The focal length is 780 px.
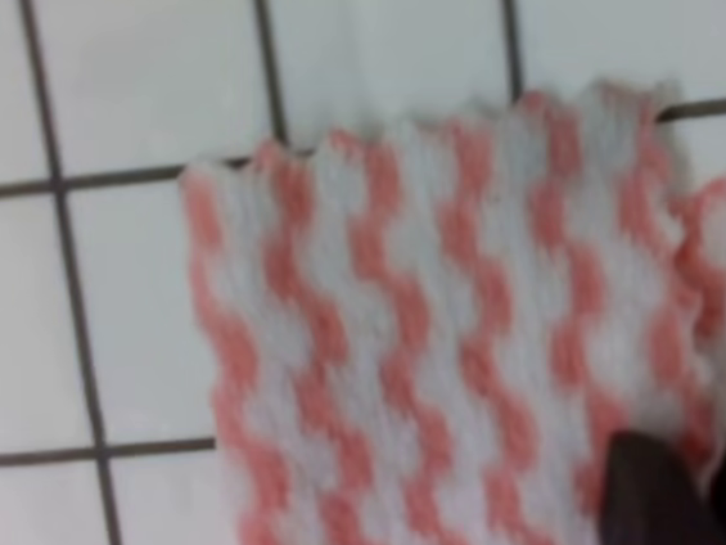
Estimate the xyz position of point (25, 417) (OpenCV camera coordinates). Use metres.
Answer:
(-0.071, 0.030, 0.166)

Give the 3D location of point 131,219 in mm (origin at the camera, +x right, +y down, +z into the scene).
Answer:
(-47, -11, 159)

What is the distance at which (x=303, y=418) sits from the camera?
0.495 ft

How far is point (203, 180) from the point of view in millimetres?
148

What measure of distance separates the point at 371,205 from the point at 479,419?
0.149 ft

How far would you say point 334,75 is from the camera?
15.1 cm

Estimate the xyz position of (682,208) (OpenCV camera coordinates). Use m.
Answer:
(0.059, -0.012, 0.144)

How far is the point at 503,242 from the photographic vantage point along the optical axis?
0.14 meters

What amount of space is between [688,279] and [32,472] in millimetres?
138

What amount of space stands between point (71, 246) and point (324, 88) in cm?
6.1

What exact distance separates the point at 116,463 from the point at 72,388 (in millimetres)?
18

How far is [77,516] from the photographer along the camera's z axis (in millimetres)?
167

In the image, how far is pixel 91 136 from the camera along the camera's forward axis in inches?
6.21

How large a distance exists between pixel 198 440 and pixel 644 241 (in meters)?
0.10

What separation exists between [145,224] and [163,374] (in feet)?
0.10

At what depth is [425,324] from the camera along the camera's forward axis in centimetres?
14.7

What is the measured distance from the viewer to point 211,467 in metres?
0.16

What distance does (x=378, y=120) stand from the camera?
0.15m
